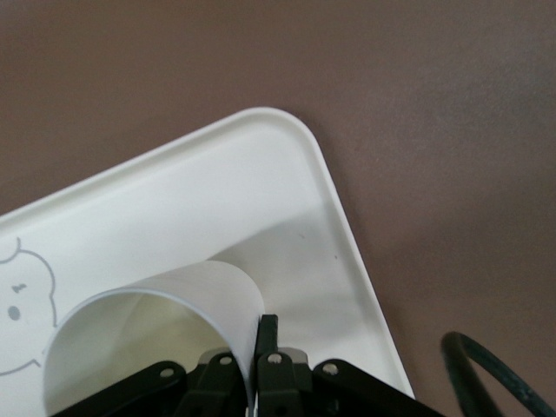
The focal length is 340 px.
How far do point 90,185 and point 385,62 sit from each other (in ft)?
0.605

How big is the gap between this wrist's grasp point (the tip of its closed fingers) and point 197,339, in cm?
4.4

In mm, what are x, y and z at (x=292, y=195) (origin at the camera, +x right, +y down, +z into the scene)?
(7, -8, 192)

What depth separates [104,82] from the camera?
20.3cm

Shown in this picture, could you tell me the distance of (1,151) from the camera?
213mm

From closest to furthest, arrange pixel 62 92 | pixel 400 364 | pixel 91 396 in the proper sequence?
pixel 91 396, pixel 400 364, pixel 62 92

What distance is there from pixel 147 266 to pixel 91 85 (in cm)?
11.6

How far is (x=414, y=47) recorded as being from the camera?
0.595ft

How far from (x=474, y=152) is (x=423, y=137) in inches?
1.12

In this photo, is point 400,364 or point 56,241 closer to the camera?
point 400,364

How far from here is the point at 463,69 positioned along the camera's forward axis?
7.06 inches

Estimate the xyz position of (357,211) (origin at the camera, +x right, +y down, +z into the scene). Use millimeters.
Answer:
(44, 1, 191)

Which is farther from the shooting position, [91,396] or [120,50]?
[120,50]

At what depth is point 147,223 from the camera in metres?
0.204

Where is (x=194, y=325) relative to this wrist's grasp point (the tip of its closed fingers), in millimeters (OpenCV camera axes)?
(-38, 5, 25)

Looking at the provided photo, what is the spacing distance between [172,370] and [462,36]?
0.209 m

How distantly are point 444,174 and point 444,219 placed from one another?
0.025 metres

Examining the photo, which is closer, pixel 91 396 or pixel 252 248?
pixel 91 396

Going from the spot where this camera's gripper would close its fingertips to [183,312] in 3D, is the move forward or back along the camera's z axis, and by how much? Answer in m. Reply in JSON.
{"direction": "forward", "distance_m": 0.023}

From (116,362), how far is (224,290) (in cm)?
5.9

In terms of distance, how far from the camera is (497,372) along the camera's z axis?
0.185 meters

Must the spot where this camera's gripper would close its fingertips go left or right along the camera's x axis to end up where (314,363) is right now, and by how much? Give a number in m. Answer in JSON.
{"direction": "right", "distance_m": 0.031}

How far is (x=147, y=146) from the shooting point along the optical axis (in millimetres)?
202

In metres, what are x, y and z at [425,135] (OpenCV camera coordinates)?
(0.080, -0.041, 0.184)

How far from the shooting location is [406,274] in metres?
0.190

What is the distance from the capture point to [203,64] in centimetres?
19.5

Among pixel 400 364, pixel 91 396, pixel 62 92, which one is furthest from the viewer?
pixel 62 92
